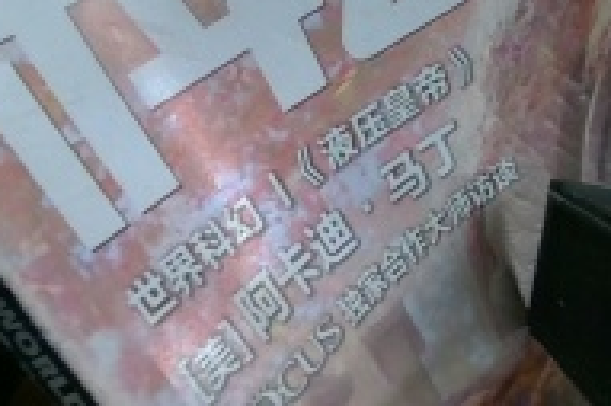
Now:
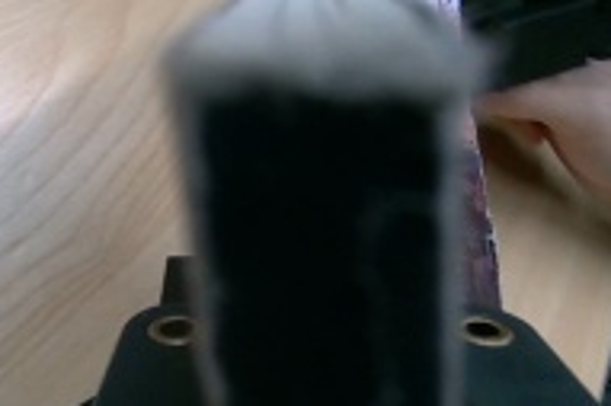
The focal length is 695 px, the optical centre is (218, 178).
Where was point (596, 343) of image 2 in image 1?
out of view
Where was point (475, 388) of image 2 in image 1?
on the gripper
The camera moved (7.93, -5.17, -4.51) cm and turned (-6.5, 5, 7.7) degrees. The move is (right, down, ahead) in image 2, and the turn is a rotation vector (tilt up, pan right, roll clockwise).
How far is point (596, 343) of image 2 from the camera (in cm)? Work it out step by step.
In image 1: out of view, so can't triangulate
Depth by eye ≈ 30.7 cm
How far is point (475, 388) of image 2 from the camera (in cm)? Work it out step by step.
In image 1: it moves with the camera, so can't triangulate
Depth by eye ≈ 6.9 cm
